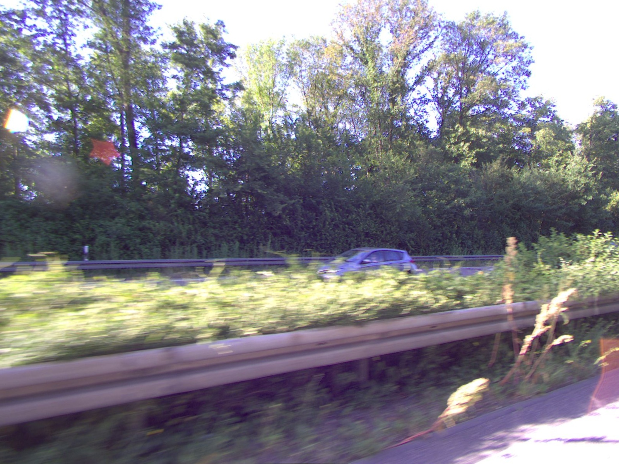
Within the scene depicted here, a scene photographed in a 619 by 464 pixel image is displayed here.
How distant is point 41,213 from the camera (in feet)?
52.6

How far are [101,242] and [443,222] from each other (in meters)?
23.2

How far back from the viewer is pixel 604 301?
5.70 metres

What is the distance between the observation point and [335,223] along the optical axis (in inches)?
953

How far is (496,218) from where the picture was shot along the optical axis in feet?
107

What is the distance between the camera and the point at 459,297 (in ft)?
14.0

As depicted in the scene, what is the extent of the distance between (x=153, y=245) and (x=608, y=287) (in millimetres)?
15843

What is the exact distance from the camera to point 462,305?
410 cm

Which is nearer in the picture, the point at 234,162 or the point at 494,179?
the point at 234,162

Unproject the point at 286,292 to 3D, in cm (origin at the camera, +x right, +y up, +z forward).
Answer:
(-21, -54, 353)

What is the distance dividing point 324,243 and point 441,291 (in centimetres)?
1901

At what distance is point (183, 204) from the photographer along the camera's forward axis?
2024 centimetres

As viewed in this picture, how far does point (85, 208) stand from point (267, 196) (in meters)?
8.37

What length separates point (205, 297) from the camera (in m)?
3.22

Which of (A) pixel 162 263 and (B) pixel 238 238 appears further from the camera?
(B) pixel 238 238

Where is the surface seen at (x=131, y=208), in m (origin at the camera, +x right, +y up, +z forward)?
(-8.57, 1.10, 18.18)

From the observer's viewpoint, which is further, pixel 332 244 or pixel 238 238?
pixel 332 244

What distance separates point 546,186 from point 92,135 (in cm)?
4211

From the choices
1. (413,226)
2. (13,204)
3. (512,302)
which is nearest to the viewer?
(512,302)

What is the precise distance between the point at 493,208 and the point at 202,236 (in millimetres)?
24958

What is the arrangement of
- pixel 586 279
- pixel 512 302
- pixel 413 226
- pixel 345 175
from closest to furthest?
pixel 512 302 → pixel 586 279 → pixel 345 175 → pixel 413 226

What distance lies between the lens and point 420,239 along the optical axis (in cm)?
2777

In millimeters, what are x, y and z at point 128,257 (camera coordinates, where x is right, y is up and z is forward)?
(-7446, -997, 15513)
